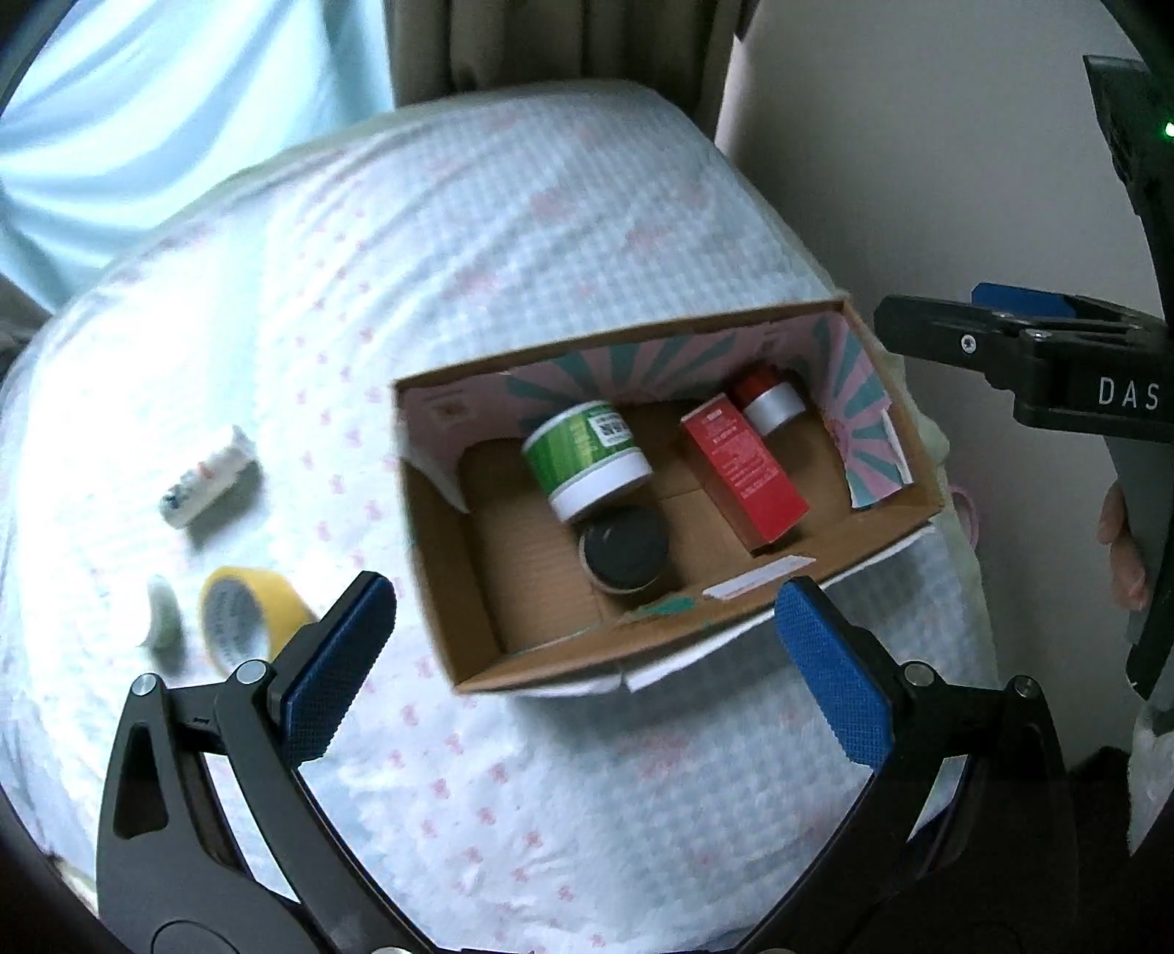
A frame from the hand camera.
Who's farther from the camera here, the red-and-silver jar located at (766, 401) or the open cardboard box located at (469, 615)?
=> the red-and-silver jar
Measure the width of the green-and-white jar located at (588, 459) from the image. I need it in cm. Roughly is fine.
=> approximately 6cm
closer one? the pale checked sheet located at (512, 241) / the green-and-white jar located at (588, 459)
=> the green-and-white jar
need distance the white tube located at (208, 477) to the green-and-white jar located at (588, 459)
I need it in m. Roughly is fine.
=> approximately 0.30m
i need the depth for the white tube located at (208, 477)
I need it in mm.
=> approximately 263mm
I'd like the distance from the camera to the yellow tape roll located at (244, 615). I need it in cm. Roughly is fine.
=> approximately 26cm
